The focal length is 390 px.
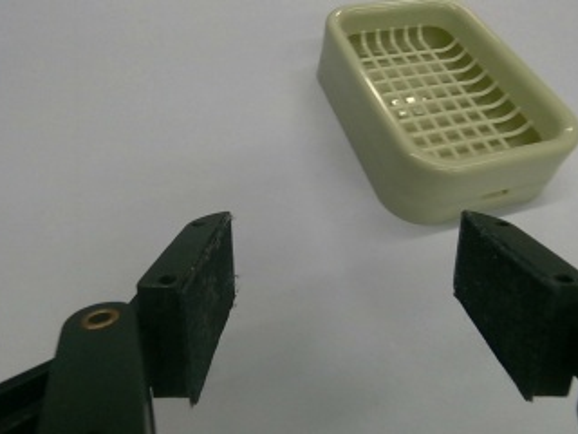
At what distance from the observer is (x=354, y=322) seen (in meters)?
0.14

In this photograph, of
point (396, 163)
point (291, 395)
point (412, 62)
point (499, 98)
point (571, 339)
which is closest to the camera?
point (571, 339)

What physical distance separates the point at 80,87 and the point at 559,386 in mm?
232

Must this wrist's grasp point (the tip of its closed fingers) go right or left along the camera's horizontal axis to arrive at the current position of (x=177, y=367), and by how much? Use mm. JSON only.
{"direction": "left", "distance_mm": 34}

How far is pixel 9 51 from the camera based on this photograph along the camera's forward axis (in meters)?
0.22

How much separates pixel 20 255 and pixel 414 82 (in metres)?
0.19

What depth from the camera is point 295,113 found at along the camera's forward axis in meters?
0.20

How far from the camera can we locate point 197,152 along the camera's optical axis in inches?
7.27

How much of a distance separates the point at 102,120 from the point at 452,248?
17.4 centimetres

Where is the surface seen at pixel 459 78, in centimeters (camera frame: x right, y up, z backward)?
(9.1, 7.4, -20.4)

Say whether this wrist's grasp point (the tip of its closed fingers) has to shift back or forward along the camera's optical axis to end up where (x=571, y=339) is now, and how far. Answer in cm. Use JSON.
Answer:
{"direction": "back", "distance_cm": 4.7}

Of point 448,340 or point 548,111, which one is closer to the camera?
point 448,340

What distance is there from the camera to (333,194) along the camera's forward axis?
174 millimetres

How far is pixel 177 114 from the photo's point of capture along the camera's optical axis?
0.20 meters

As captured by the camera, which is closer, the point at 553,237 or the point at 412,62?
the point at 553,237

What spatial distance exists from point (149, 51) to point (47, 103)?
2.48 inches

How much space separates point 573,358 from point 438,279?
0.09 meters

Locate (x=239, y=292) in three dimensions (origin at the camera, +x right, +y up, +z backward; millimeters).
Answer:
(-18, -28, -145)

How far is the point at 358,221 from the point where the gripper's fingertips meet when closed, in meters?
0.06

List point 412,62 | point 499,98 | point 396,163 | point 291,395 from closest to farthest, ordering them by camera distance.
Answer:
point 291,395 → point 396,163 → point 499,98 → point 412,62

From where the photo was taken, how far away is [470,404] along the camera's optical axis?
12.5cm

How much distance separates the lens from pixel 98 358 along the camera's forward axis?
0.190 feet

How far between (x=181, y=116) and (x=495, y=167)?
147 mm

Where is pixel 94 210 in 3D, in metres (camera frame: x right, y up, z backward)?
(-0.080, 0.003, -0.164)

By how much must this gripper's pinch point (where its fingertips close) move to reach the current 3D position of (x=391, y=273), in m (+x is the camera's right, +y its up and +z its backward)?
(0.026, -0.015, -0.039)

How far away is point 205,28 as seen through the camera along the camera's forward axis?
0.25m

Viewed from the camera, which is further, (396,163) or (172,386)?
(396,163)
